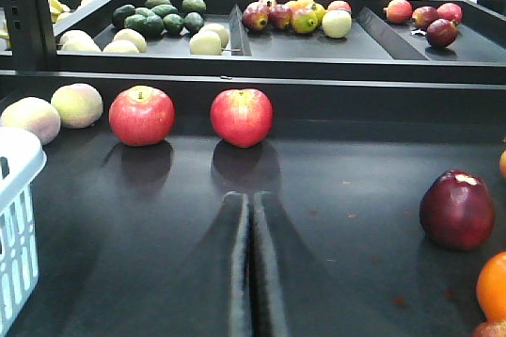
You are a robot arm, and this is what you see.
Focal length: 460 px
Operator: Work out how far the dark apple @ (142,111) is from the camera's viewpoint.
Robot: About 27.3 inches.
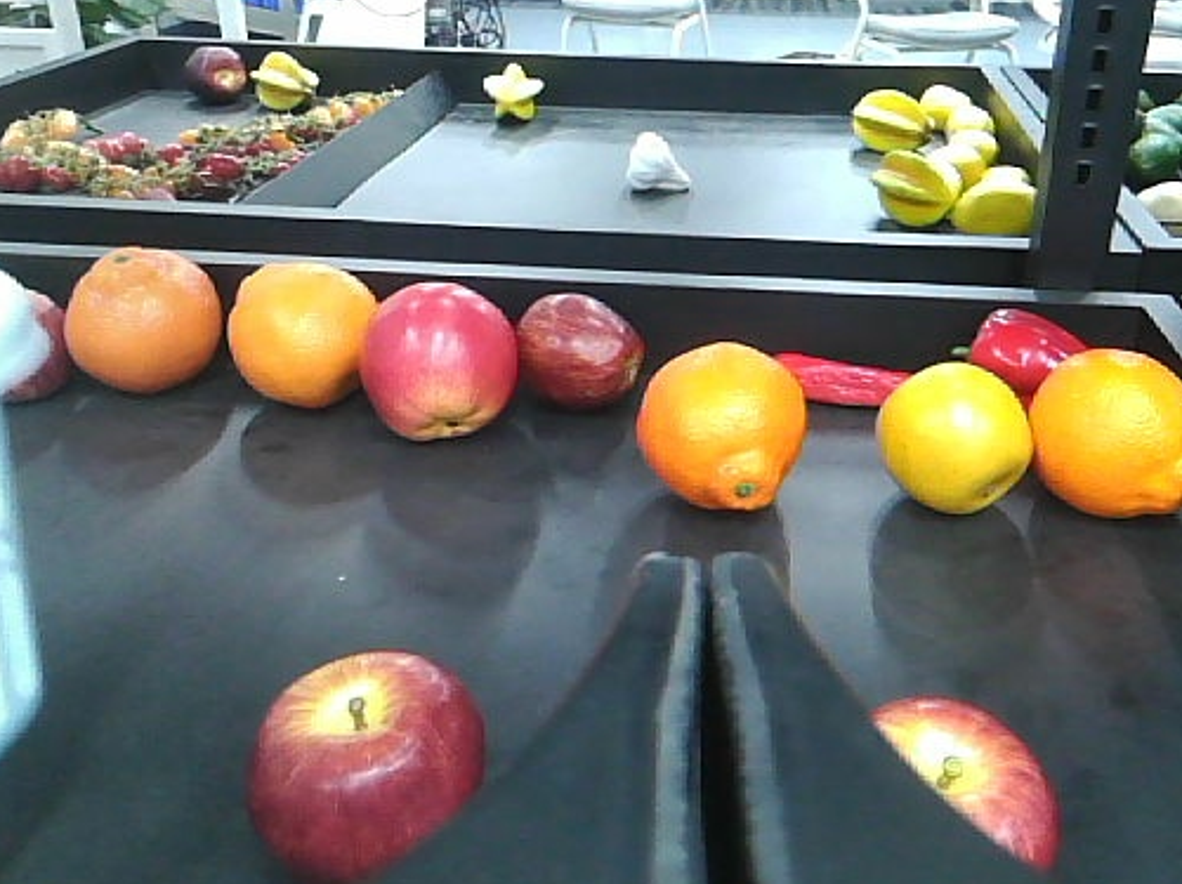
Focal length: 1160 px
Operator: Work out how far the orange fruit @ (720,425) is from the camera's viewpoint.
Robot: About 23.4 inches.
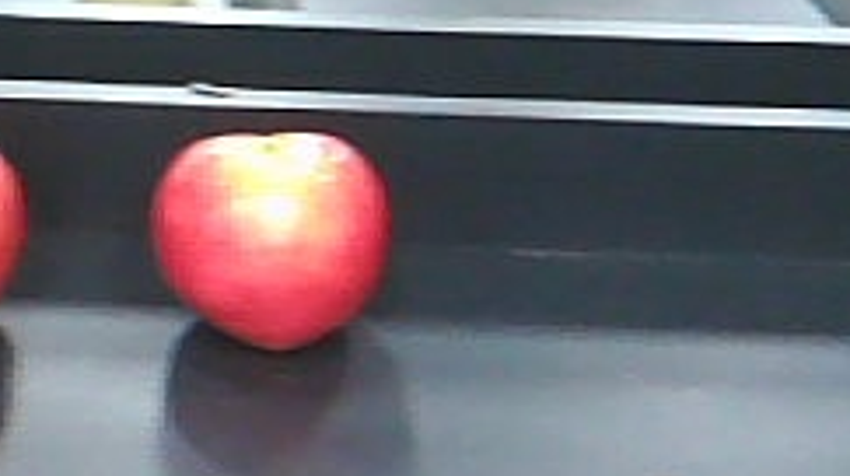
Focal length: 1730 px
Operator: Work out how far the dark apple @ (271,222) is from the camera's viewpoint.
Robot: About 27.7 inches.
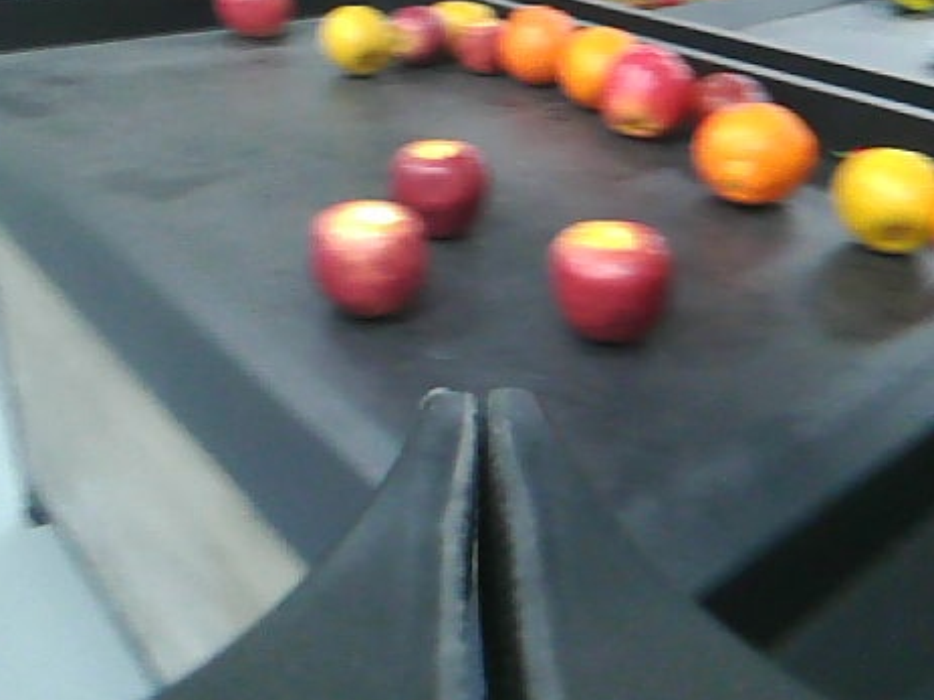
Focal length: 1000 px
Operator: Work out how far the orange fruit @ (755,152) is from the camera's viewpoint.
Robot: About 33.8 inches.
